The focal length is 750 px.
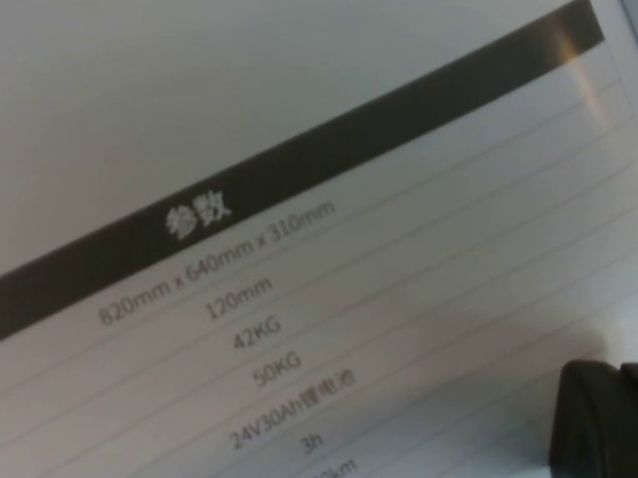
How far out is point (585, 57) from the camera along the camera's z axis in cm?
14.8

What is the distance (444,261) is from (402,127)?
0.03 meters

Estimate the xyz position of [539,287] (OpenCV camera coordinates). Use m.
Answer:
(0.041, 0.009, 0.142)

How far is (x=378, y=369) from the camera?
135 millimetres

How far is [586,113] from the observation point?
0.15m

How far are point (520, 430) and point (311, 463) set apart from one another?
40mm

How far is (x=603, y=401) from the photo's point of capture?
0.10m

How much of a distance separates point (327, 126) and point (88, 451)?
0.226 ft

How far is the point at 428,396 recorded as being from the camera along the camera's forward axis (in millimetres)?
137

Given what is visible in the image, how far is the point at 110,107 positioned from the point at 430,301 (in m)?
0.07

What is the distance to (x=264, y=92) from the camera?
0.13 m

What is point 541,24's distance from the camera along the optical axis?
145mm

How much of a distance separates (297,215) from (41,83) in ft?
0.16

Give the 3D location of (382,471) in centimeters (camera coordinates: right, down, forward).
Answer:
(1.1, 4.1, 13.2)

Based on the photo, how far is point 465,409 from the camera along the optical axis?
137 millimetres

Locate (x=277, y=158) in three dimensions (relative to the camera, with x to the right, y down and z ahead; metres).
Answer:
(-0.007, -0.014, 0.132)

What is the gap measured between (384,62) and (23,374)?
83 mm

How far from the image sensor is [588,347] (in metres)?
0.14
